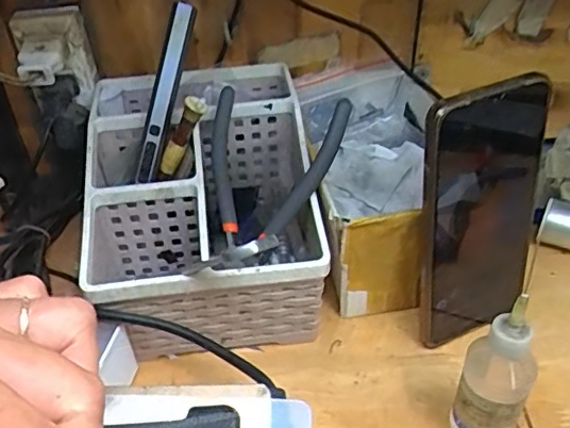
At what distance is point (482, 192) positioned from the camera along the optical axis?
23.37 inches

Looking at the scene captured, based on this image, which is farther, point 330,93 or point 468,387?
point 330,93

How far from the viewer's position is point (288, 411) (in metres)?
0.21

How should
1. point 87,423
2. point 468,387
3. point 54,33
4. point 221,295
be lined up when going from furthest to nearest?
point 54,33, point 221,295, point 468,387, point 87,423

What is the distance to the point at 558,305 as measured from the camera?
1.390ft

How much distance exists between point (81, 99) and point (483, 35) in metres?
0.32

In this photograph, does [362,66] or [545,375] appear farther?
[362,66]

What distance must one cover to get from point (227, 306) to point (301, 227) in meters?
0.08

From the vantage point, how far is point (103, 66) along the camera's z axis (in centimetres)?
48.0

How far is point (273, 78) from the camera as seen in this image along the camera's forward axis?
0.48 meters

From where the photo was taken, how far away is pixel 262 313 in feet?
1.26

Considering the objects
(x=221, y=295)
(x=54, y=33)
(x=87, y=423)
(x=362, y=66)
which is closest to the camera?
(x=87, y=423)

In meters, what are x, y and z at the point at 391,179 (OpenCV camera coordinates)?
(0.073, -0.024, 0.418)

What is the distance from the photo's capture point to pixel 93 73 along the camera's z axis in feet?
1.51

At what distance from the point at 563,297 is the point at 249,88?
0.916 ft

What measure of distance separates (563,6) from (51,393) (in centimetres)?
43.4

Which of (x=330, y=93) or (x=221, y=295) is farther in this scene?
(x=330, y=93)

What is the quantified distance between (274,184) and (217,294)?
0.15 meters

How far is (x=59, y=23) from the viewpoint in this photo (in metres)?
0.42

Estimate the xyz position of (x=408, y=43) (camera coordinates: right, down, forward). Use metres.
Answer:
(0.098, -0.136, 0.487)

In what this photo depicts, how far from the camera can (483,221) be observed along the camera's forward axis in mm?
556

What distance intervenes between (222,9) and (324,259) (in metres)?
0.22

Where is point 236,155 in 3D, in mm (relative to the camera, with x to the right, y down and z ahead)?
(-38, -45, 467)
